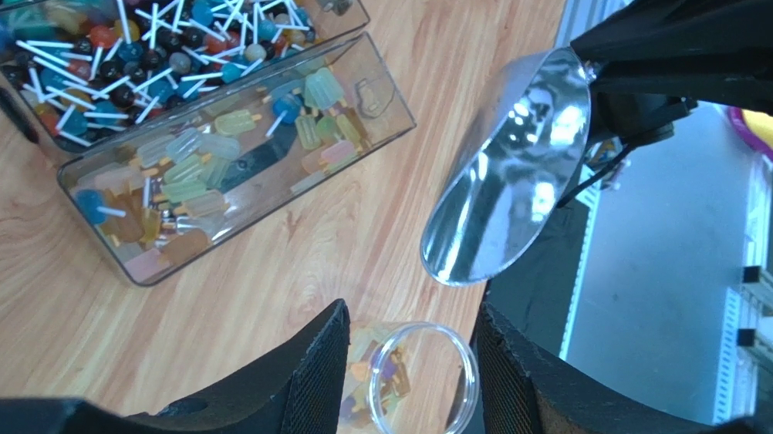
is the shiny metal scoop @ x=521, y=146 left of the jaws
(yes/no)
No
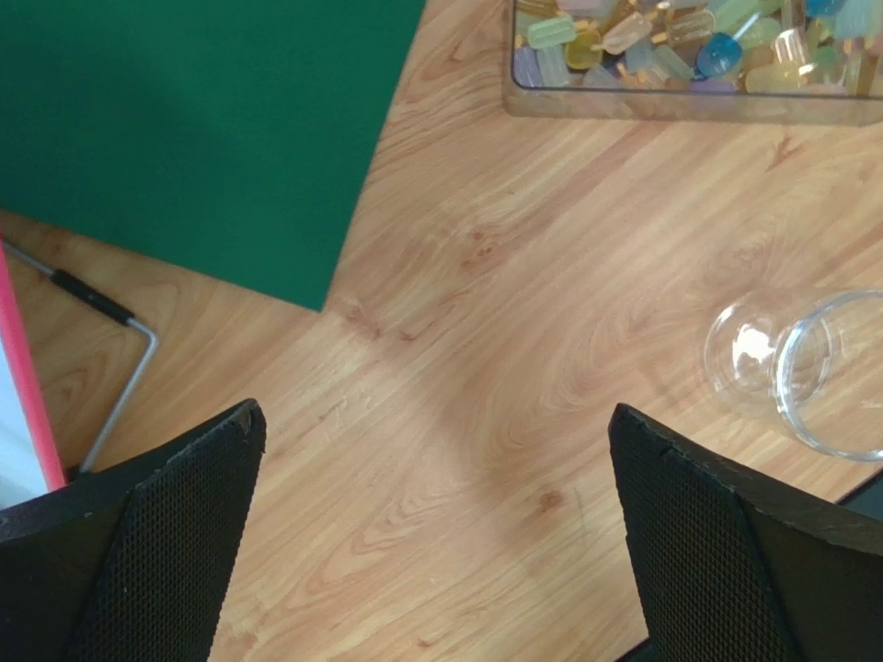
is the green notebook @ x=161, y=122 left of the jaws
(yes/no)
Yes
